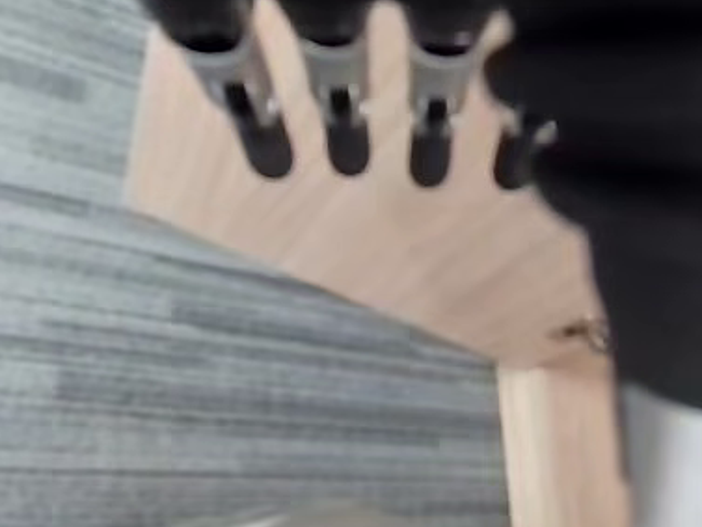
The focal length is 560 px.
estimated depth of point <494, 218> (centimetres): 38
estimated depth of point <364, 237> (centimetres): 44
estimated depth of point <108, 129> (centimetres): 57
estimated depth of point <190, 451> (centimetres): 48
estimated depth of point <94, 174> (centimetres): 54
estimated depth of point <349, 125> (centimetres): 16
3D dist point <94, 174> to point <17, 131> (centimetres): 7
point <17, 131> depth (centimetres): 53
